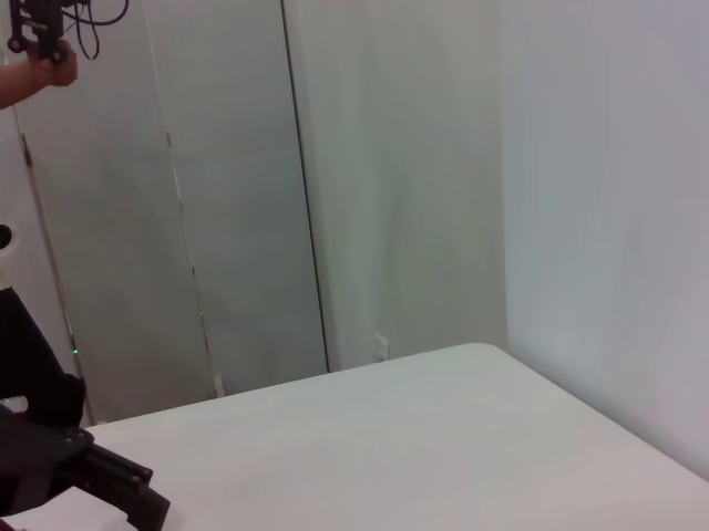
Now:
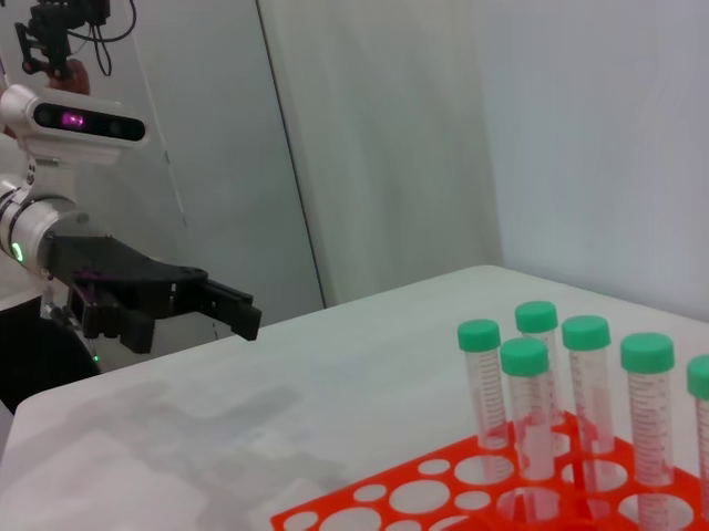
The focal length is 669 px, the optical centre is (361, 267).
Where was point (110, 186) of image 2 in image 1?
[104, 164]
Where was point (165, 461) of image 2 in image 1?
out of view
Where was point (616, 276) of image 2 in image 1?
[640, 409]
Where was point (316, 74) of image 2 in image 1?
[335, 73]
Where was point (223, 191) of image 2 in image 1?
[224, 183]
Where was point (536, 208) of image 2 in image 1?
[554, 300]
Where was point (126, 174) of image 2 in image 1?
[123, 153]
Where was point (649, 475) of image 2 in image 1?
out of view
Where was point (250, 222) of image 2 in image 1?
[251, 219]
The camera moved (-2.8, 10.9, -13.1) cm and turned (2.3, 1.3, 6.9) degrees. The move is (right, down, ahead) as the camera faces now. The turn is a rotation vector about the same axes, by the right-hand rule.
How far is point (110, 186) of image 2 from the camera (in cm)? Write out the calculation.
Same point in image 1: (104, 164)
Lens distortion: small
Without the rotation = (104, 164) rotated by (-2.3, -1.3, -6.9) degrees = (79, 223)
Disparity in y = 223 - 186 = 37 px
Pixels from centre = 223 - 267 = -44 px
Depth = (focal length * move down - pixels from centre * move ahead) / disparity = (669 * 10.9 - (-44) * (-13.1)) / 37 = (7292.1 - 576.4) / 37 = 6715.7 / 37 = 181.5 cm
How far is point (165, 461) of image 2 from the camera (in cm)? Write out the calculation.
Same point in image 1: out of view, so can't triangulate
Estimated depth ~ 54.2 cm
